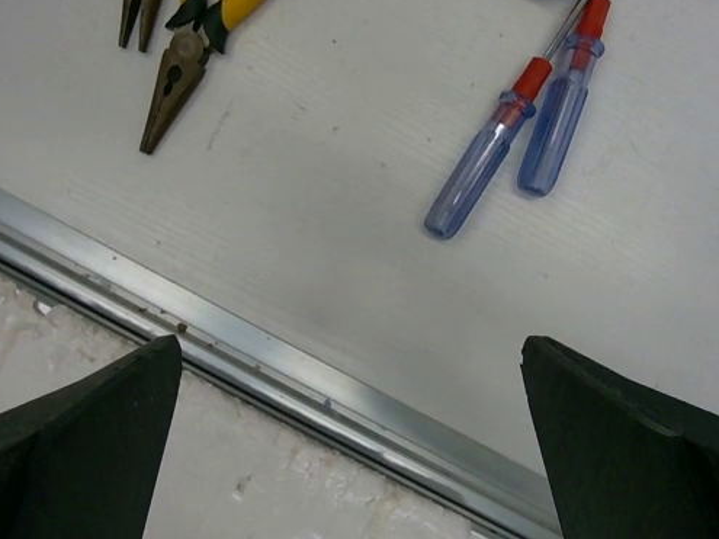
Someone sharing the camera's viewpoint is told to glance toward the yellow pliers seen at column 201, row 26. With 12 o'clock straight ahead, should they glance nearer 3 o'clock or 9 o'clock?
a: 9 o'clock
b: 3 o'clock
a
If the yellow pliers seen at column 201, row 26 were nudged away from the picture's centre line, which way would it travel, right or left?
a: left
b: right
a
